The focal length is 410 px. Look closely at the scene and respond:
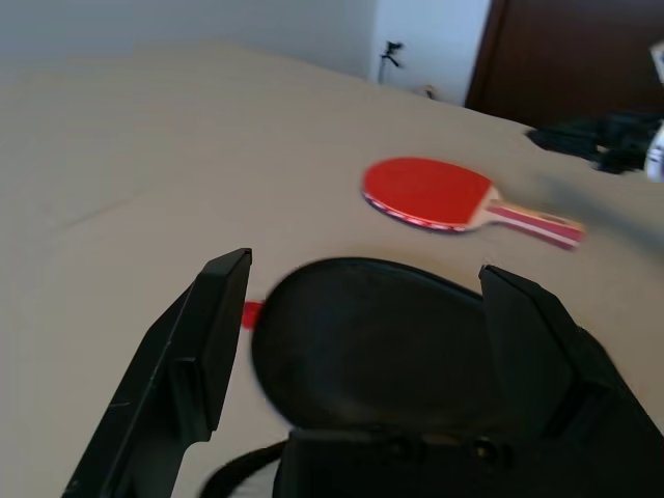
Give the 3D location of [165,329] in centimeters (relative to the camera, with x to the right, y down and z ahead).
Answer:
(-3.5, 1.6, 8.5)

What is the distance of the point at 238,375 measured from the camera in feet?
0.946

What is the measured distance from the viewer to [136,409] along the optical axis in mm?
68

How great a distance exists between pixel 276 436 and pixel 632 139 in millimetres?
393

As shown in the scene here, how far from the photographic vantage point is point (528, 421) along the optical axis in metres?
0.093

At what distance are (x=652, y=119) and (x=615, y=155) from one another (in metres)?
0.038

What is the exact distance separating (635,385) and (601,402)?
0.288 meters

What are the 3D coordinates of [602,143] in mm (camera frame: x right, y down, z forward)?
(257, -104, 387)

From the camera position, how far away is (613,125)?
0.381 meters

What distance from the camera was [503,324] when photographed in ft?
0.365

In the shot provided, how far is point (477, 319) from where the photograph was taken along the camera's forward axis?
32.1 cm

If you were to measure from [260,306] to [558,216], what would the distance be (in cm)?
35.5

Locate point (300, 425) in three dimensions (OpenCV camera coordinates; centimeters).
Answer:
(-2.0, 10.7, 25.1)

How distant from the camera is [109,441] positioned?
0.205ft

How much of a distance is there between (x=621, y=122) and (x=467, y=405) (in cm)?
30.6

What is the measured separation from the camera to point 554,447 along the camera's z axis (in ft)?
0.200

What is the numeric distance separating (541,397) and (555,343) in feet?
0.043

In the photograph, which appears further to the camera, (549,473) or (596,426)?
(596,426)

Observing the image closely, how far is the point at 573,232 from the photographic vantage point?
418 millimetres
